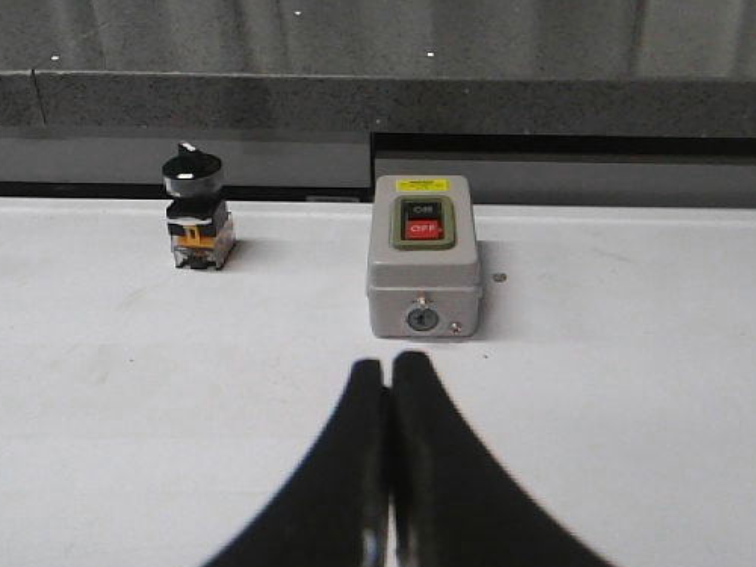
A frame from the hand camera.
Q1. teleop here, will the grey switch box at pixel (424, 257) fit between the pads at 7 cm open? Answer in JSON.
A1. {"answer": true}

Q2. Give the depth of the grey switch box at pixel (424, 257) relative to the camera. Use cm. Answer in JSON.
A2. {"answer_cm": 38}

